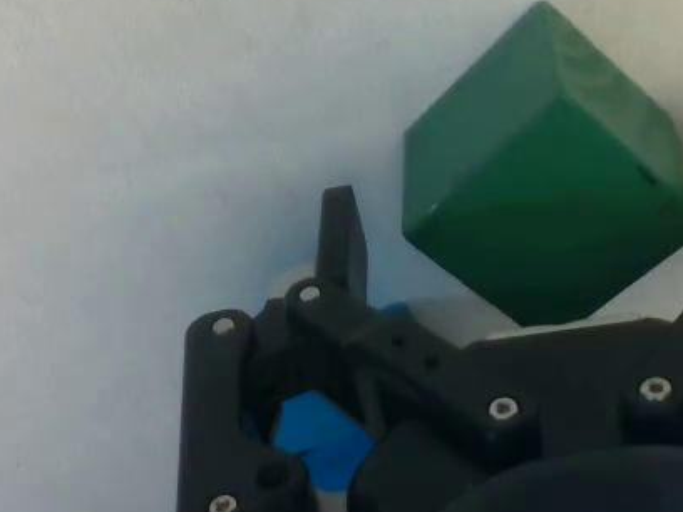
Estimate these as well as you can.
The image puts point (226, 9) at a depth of 0.257 m.
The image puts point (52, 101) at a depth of 0.275 m.
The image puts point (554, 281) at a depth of 0.234 m.
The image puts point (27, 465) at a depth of 0.359 m.
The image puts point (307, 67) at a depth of 0.264 m.
